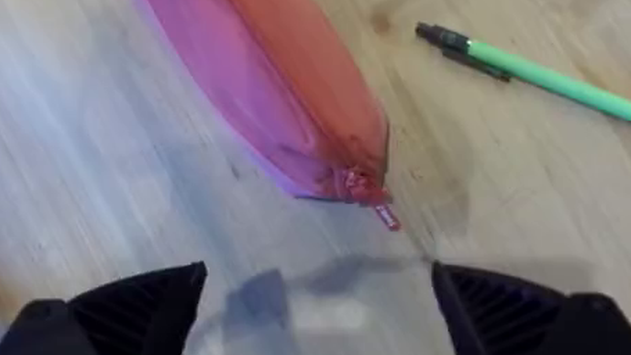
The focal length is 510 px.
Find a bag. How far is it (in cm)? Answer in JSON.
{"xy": [251, 35], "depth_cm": 23.8}
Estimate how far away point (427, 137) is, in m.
0.314
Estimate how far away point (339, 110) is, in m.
0.246
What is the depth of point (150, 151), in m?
0.333
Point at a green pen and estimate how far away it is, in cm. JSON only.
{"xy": [501, 64], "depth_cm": 30.2}
